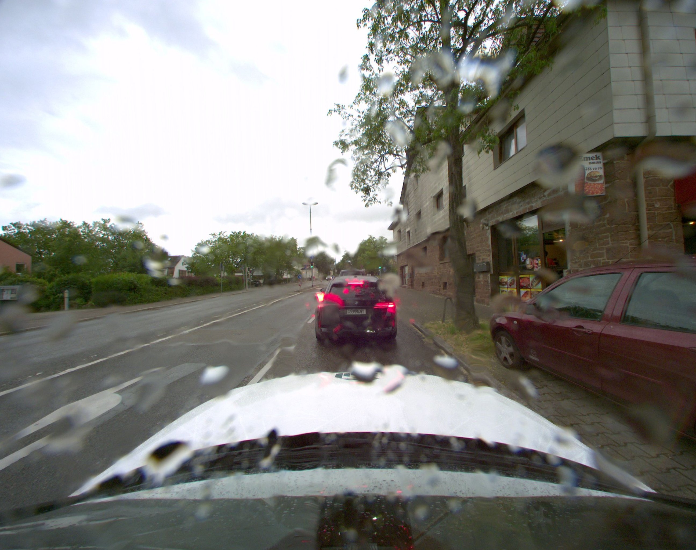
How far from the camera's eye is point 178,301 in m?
19.0

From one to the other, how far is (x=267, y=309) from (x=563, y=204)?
36.5 ft

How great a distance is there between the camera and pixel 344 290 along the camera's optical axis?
216 inches

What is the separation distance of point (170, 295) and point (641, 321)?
25255mm

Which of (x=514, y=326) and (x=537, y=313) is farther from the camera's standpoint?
(x=514, y=326)

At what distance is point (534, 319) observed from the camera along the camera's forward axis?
3244mm

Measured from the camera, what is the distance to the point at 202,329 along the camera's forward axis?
7.49 metres

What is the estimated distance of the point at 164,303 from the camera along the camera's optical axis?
18055 millimetres

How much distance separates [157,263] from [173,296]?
82.1 ft

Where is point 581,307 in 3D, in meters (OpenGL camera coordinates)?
(2.32, -0.35, -2.64)

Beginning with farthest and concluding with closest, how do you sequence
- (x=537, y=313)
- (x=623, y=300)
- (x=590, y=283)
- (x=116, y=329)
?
(x=116, y=329), (x=537, y=313), (x=590, y=283), (x=623, y=300)

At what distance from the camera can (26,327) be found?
32.3 ft

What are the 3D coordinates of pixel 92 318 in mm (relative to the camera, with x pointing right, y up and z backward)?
(-11818, -2006, -11803)

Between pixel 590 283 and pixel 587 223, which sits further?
pixel 587 223

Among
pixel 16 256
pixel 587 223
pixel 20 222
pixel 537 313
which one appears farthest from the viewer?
pixel 20 222

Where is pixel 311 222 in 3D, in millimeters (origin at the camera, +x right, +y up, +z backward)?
(-5162, 6293, -32503)

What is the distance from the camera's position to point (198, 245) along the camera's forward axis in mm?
54317

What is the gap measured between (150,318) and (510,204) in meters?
14.0

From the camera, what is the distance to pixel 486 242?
33.1 ft

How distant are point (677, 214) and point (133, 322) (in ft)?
52.1

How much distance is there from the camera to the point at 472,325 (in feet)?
18.4

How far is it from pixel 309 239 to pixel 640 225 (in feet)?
96.0
